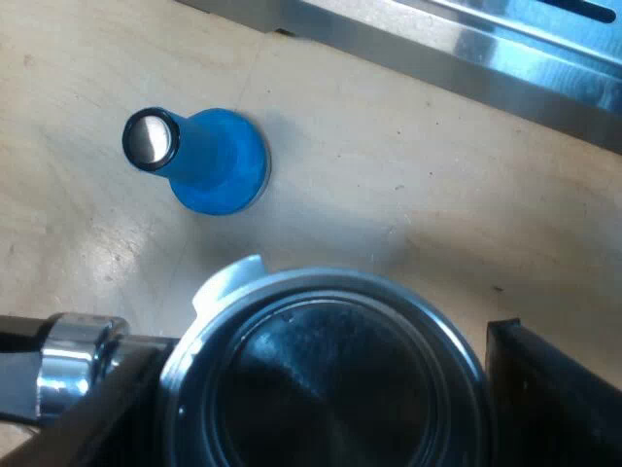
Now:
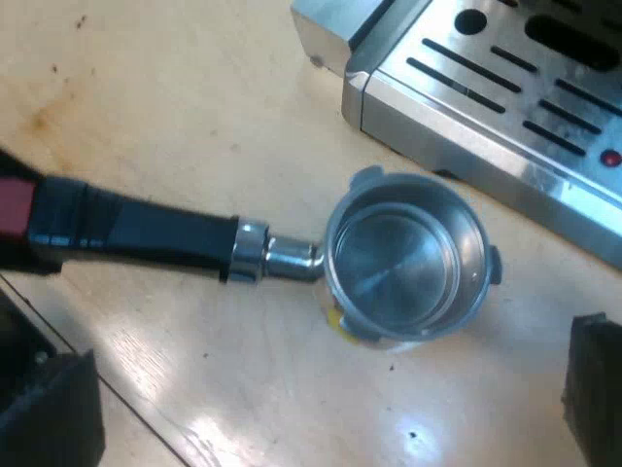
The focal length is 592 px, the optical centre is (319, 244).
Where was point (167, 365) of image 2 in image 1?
hidden
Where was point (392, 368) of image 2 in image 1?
hidden
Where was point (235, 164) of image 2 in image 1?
[36, 82]
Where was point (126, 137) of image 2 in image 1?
out of view
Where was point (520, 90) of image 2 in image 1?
out of view
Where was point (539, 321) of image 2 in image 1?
[439, 204]
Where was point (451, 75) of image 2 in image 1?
out of view
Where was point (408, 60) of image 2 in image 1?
out of view
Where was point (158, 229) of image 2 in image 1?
out of view
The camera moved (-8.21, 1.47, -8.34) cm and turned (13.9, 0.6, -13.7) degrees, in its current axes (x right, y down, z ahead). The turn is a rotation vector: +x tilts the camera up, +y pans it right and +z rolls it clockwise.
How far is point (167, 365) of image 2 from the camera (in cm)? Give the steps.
Match in image 1: hidden, so can't triangulate
Depth by eye ≈ 38.6 cm
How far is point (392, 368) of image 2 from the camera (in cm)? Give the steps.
Match in image 1: hidden, so can't triangulate
Depth by eye ≈ 35.7 cm
